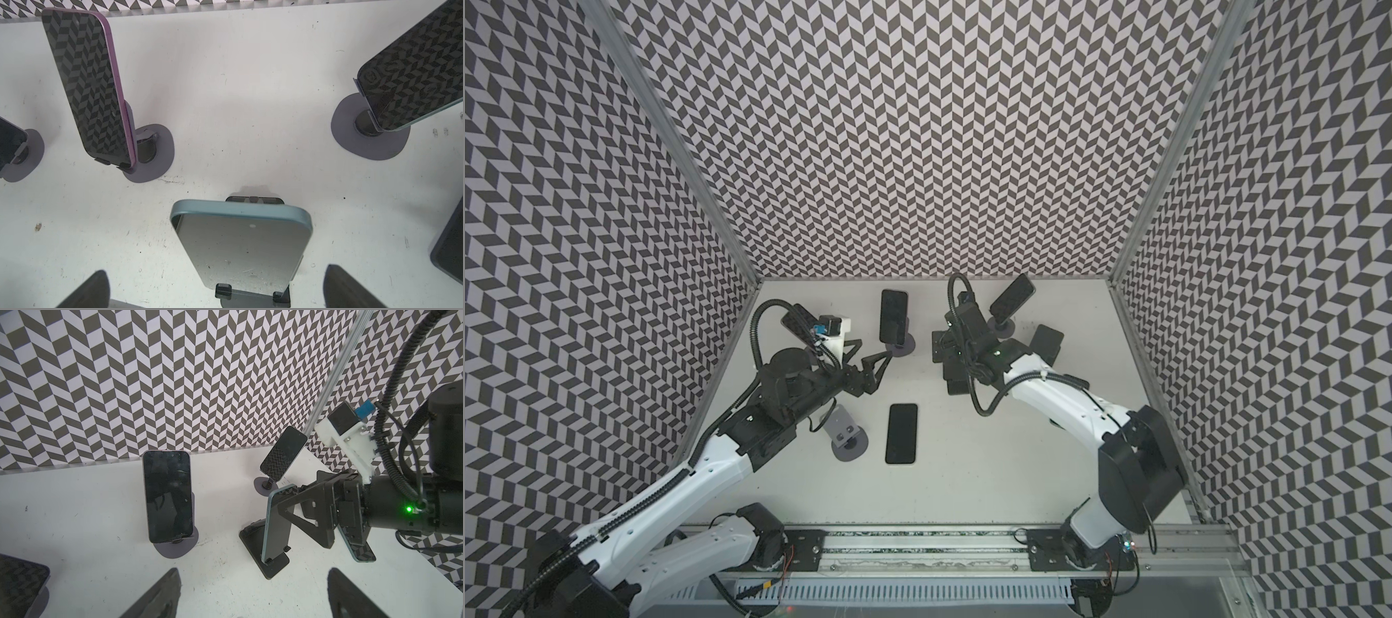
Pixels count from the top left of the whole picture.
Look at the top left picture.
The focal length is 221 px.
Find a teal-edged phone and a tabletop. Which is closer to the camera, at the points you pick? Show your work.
Teal-edged phone: at (241, 248), depth ≈ 13.2 cm
Tabletop: at (211, 85), depth ≈ 34.0 cm
Comparison: 13.2 < 34.0
Closer to the camera: teal-edged phone
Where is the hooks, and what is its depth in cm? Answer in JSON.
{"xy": [223, 290], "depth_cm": 21.2}
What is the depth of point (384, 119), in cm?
21.1
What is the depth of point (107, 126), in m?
0.234
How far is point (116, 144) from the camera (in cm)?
24.4
